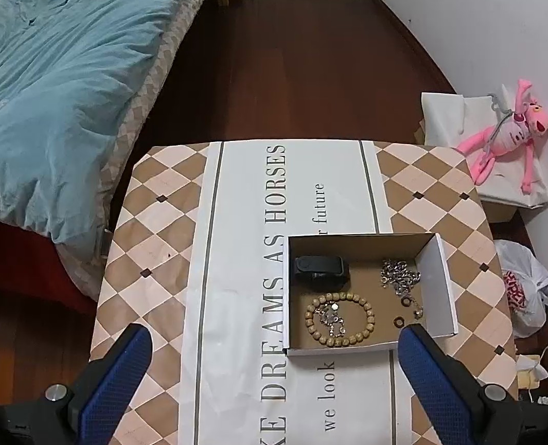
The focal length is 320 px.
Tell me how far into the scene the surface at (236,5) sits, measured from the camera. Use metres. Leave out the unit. 1.867
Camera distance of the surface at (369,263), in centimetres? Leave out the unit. 38.9
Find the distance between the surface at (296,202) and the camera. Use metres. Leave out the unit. 0.444
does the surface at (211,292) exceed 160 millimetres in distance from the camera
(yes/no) yes
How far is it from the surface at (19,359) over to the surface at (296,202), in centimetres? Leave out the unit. 104.7
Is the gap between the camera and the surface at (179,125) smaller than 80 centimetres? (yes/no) no
